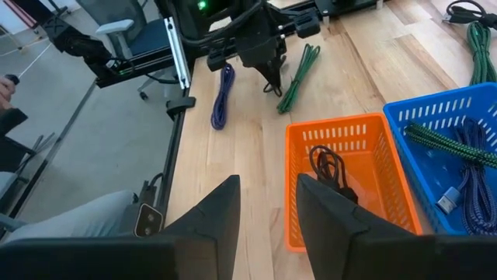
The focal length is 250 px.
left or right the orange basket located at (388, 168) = right
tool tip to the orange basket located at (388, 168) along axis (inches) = 5.5
